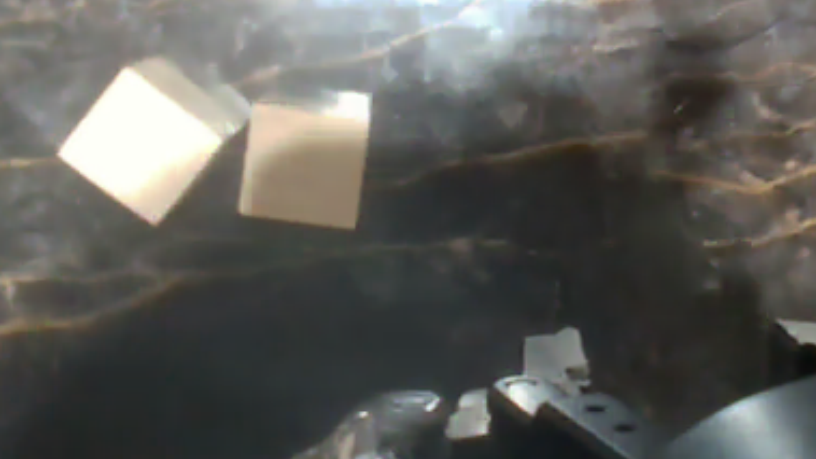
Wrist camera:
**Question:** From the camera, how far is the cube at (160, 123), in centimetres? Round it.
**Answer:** 25 centimetres

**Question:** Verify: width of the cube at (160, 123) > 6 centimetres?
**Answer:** nope

